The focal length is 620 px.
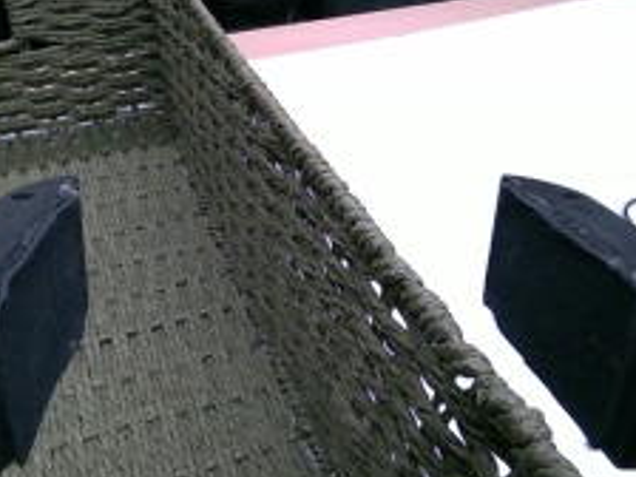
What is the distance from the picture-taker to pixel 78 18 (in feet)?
1.158

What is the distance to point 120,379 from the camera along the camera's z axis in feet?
0.838

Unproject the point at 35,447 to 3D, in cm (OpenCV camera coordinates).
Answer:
(-11.0, 8.1, 23.1)

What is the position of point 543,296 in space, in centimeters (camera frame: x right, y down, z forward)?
(3.4, 0.9, 9.8)

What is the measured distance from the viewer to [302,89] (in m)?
0.465

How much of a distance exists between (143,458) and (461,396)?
0.472ft

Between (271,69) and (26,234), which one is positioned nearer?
(26,234)

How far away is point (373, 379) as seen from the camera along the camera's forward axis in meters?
0.174

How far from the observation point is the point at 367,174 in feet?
1.267

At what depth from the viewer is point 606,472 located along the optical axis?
0.250 meters

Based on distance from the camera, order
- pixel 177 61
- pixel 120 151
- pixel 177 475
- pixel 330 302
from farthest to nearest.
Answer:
pixel 120 151, pixel 177 61, pixel 177 475, pixel 330 302

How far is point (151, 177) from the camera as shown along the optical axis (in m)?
0.364

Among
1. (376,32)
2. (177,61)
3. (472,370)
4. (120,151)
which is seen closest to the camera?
(472,370)

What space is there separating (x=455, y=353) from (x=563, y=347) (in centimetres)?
4.4

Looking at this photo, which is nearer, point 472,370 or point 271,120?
point 472,370

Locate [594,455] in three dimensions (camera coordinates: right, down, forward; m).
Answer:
(0.107, 0.084, 0.255)

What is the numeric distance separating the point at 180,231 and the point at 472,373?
0.741 feet

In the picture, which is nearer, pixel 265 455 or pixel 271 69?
pixel 265 455

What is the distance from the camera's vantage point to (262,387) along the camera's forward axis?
0.850 ft

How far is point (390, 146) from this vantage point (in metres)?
0.411

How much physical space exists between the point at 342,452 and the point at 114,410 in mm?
96

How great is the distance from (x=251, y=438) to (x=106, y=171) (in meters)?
0.199

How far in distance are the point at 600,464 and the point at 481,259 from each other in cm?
11.6
